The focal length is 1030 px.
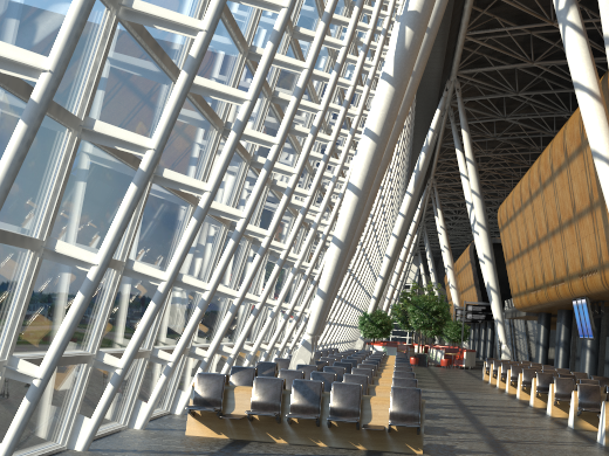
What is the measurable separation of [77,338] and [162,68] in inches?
121

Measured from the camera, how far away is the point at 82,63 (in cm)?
902

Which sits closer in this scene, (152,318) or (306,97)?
(152,318)

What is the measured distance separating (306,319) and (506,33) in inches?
1110

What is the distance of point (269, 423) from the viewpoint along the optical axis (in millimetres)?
13985

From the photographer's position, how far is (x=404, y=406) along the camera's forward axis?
13.8 m

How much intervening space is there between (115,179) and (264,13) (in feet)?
17.6

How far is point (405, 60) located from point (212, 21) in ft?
39.6

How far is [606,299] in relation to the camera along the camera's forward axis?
103 feet

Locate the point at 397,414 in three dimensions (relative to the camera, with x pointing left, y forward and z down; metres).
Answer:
(-1.26, 13.78, 2.52)

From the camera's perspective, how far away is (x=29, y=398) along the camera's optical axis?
29.4 feet

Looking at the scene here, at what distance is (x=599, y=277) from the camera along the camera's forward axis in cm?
2857

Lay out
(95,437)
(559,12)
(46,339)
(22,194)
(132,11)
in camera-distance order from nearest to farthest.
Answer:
(22,194) → (132,11) → (46,339) → (95,437) → (559,12)

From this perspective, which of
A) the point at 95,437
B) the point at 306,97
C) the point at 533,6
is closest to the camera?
the point at 95,437

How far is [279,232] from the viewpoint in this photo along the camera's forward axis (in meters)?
23.6

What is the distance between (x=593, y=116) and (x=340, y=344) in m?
34.9

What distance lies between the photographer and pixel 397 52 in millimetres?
20813

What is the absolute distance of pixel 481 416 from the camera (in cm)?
2111

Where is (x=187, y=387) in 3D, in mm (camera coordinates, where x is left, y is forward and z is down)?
(2108, 18438, 2888)

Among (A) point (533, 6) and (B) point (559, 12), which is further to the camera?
(A) point (533, 6)

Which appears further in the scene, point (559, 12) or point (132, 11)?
point (559, 12)

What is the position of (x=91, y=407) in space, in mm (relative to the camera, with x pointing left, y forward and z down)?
(2628, 12545, 2218)

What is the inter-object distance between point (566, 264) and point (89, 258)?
26405 mm
